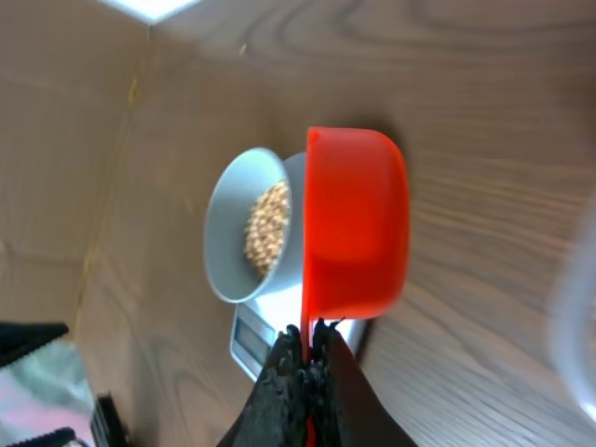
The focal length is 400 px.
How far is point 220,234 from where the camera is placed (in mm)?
359

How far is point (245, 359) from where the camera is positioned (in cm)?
39.7

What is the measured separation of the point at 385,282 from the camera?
0.096m

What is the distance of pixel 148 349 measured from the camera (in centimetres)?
62.6

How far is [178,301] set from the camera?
1.879 feet

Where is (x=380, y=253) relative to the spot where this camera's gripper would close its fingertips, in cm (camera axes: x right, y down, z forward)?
(2.0, -2.7, 0.1)

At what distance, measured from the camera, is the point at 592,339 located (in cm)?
14.6

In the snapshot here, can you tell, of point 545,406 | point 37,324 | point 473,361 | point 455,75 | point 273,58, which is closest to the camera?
point 545,406

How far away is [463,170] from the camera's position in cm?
26.8

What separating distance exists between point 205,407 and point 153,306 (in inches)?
8.87

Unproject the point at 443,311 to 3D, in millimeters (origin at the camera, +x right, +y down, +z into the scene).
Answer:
(95, 57, 263)

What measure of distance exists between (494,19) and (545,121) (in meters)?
0.086

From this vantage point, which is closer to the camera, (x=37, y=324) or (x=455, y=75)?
(x=455, y=75)

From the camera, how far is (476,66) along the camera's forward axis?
27.3 centimetres

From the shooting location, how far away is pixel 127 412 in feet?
2.132

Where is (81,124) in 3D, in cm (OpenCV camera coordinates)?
(-49.4, -22.5, 91.1)

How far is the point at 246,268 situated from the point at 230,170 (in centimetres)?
8.6

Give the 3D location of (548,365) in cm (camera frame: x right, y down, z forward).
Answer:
(13.3, 7.5, 21.2)

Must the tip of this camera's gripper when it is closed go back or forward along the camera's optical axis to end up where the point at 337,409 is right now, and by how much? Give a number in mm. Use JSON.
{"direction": "back", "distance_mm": 34}

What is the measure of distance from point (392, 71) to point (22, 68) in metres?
0.841

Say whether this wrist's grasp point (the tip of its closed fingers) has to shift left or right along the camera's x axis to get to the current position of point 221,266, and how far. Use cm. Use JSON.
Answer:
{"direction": "left", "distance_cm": 6.5}

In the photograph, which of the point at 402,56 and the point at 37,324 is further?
the point at 37,324

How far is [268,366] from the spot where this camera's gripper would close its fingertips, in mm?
16

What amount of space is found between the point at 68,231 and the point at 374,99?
87.0cm

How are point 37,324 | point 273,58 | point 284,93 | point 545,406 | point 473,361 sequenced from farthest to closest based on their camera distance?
point 273,58 > point 284,93 > point 37,324 > point 473,361 > point 545,406

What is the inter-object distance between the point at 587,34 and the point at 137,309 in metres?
0.688

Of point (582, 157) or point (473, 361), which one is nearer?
point (582, 157)
